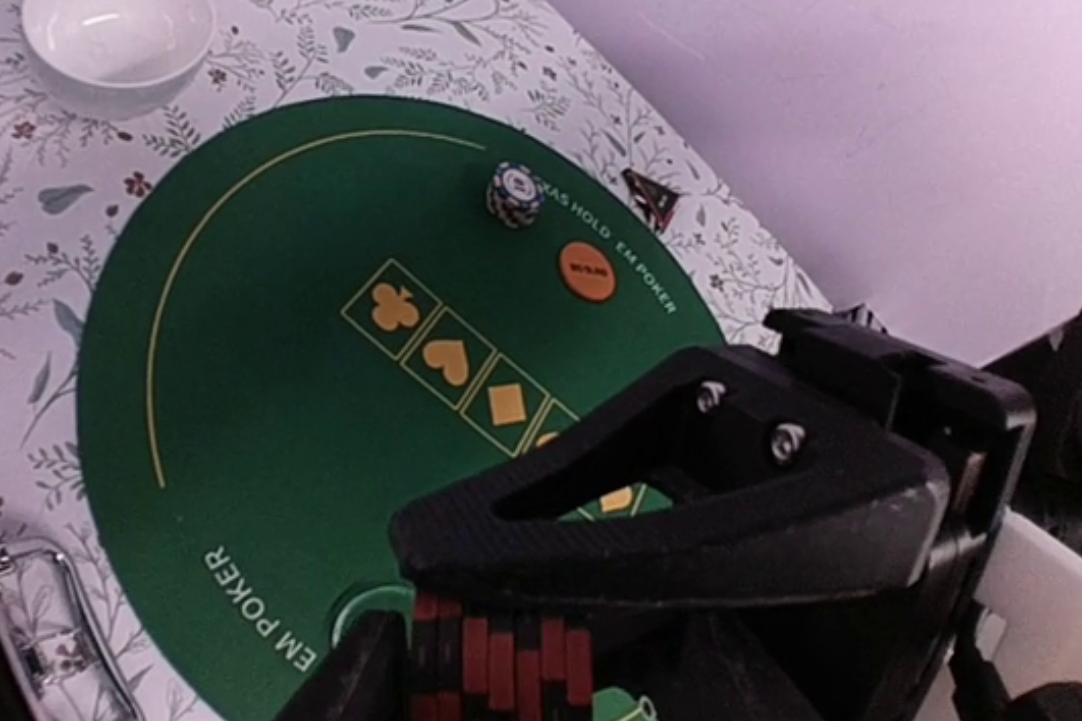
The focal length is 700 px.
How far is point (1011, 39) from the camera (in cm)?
54.8
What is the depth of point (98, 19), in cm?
33.9
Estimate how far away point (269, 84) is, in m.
0.437
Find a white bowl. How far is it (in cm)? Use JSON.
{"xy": [119, 25], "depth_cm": 34.9}
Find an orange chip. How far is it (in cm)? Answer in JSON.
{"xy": [585, 269], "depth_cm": 51.8}
